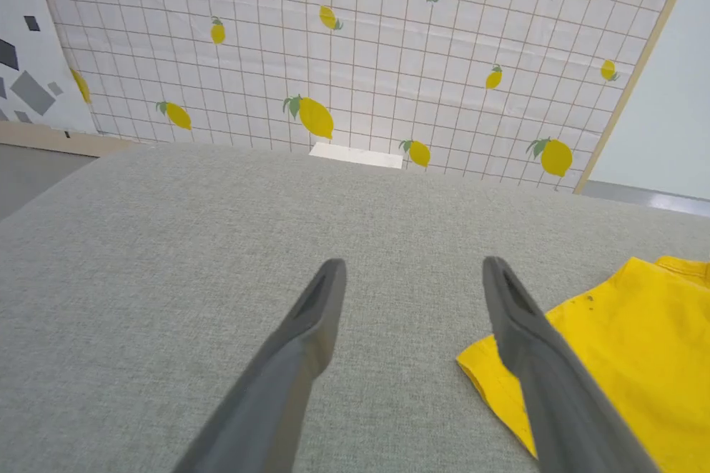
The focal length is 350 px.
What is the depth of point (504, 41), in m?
0.690
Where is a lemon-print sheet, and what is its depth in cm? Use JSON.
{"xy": [473, 86], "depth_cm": 74.6}
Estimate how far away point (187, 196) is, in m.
0.273
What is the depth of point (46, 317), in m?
0.178
